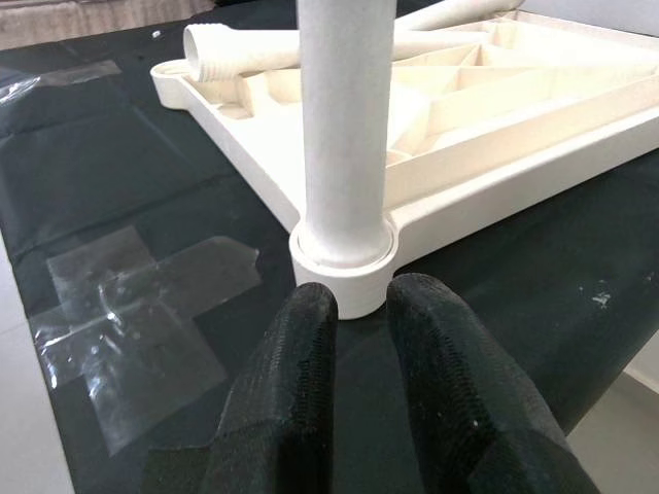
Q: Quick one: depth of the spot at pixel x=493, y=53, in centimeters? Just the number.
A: 40.1
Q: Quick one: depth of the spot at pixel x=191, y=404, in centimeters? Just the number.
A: 17.7
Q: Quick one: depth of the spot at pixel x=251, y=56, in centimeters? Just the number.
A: 33.5
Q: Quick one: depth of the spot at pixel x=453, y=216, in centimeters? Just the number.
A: 22.5
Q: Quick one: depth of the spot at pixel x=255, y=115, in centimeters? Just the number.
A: 35.5
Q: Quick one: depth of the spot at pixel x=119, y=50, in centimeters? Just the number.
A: 57.6
